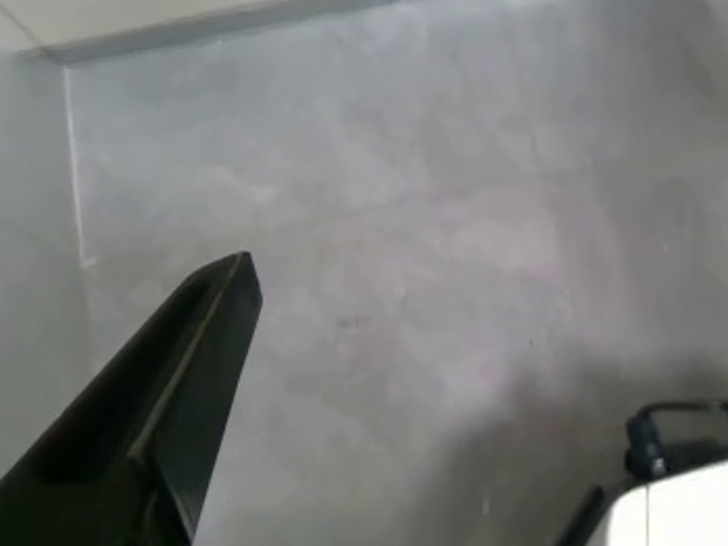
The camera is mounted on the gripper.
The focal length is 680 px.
Input: depth from camera for the spot at [28, 294]
A) 74.3 cm B) 150.4 cm
Output: A)
Input: What's the distance to the spot at [605, 34] from the camera position?
A) 83.9 cm B) 19.9 cm C) 51.9 cm D) 32.1 cm
Output: A)
Input: Can you tell how far the spot at [403, 184] is from the camera?
A) 9.3 cm B) 39.9 cm C) 19.3 cm D) 82.6 cm
Output: D)
Input: How much farther from the viewer is the spot at [466, 36] than the spot at [676, 357]?
A) 21.4 cm B) 13.7 cm
Output: B)
Input: I need to know: is the spot at [389, 517] over 40 cm from the camera?
A) Yes B) No
Output: A)
